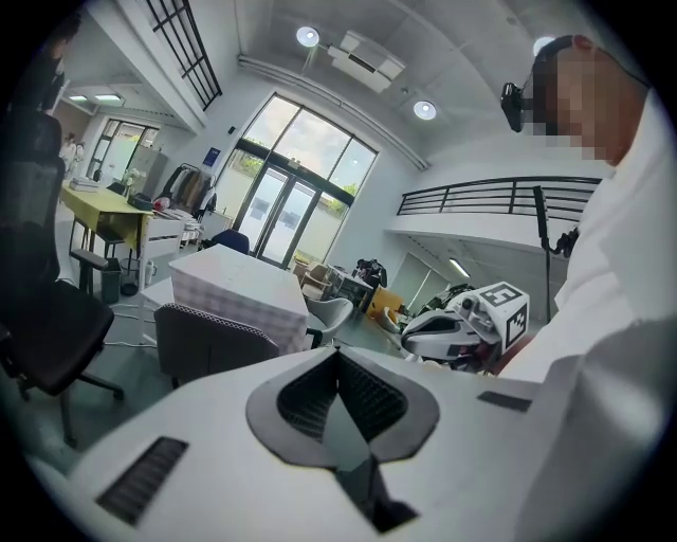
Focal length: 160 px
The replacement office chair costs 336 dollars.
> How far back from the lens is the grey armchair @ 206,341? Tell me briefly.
1.1 feet from the camera.
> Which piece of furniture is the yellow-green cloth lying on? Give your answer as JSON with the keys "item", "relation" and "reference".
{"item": "yellow-green cloth", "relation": "on", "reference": "table"}
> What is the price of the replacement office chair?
The replacement office chair costs 336 dollars.
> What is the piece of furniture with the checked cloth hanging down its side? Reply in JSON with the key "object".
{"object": "table"}
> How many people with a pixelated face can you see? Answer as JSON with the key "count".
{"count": 1}
